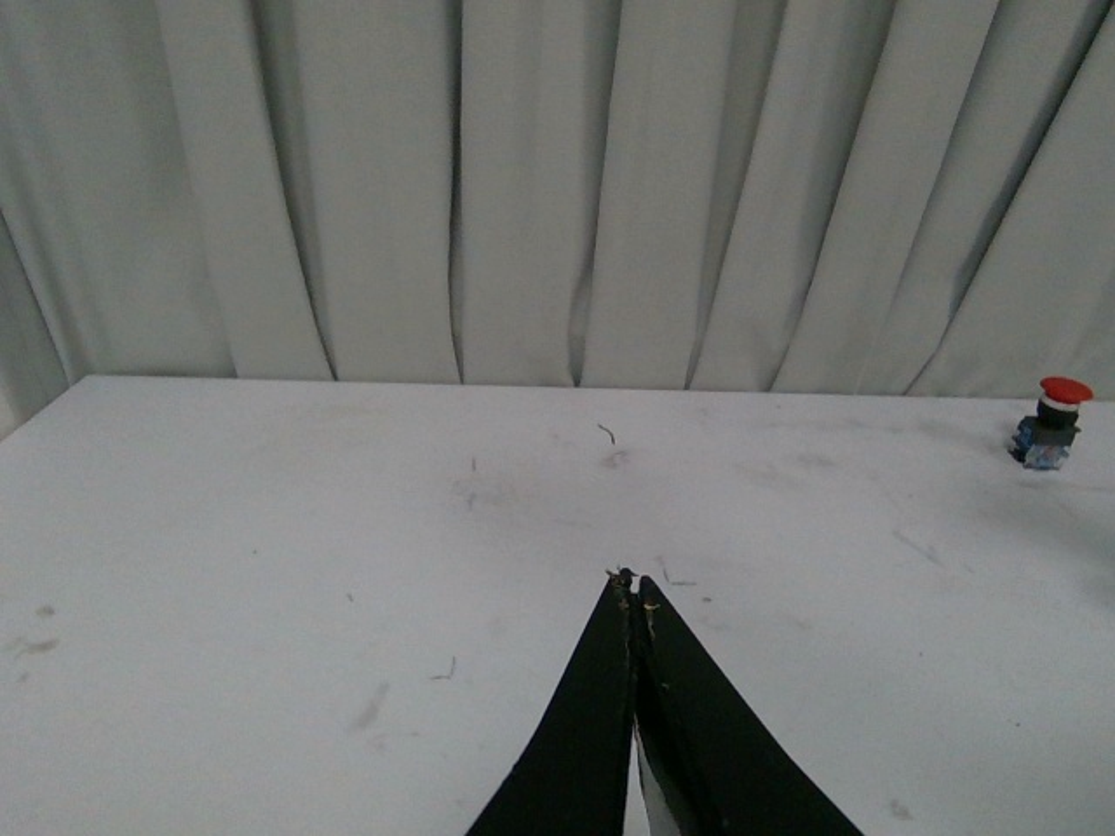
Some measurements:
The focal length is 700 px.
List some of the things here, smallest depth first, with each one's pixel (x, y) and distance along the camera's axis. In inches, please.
1. gray curtain: [788, 195], 22.7 in
2. red emergency stop button: [1061, 391], 22.8 in

